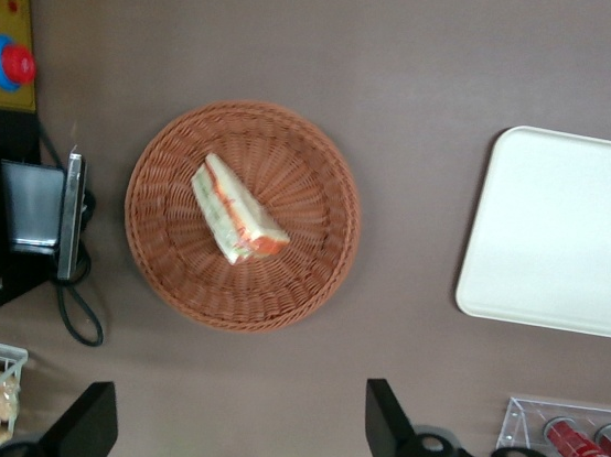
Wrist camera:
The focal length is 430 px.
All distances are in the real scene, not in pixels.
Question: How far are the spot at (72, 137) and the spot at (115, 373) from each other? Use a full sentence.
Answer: As the crow flies, the spot at (72, 137) to the spot at (115, 373) is 0.350 m.

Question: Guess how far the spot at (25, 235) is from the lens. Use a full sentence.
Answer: The camera is separated from the spot at (25, 235) by 0.537 m.

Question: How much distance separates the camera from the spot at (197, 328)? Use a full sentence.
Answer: Measured from the camera, the spot at (197, 328) is 0.620 m away.

